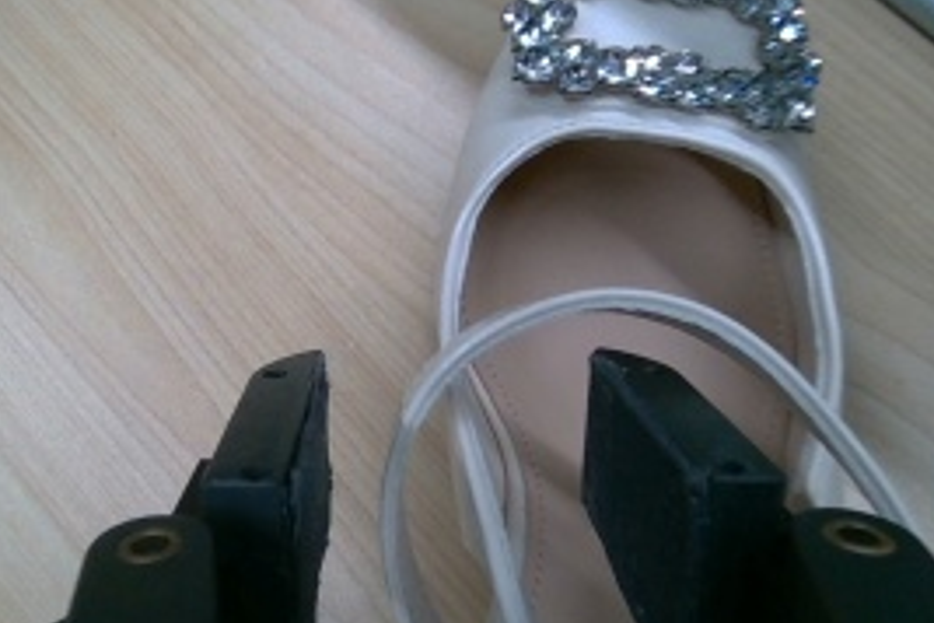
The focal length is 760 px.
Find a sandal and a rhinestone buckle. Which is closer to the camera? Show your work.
Sandal: at (631, 208), depth ≈ 17.4 cm
Rhinestone buckle: at (767, 96), depth ≈ 13.4 cm
Compare the depths: 13.4 < 17.4
Answer: rhinestone buckle
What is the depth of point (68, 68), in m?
0.191
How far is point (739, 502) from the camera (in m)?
0.071
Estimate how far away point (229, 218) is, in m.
0.181
